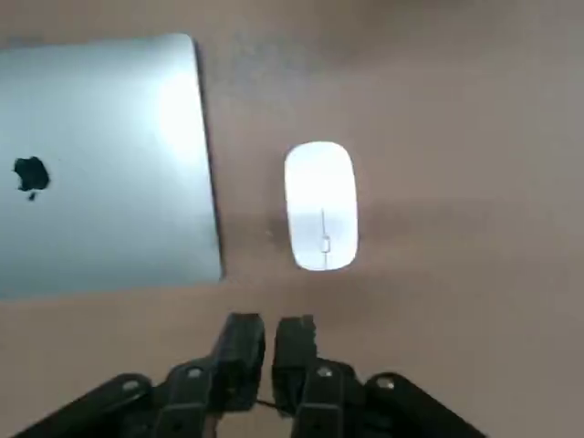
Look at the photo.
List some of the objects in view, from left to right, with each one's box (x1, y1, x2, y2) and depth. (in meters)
- silver laptop: [0, 35, 222, 298]; 0.304 m
- white computer mouse: [285, 141, 359, 271]; 0.298 m

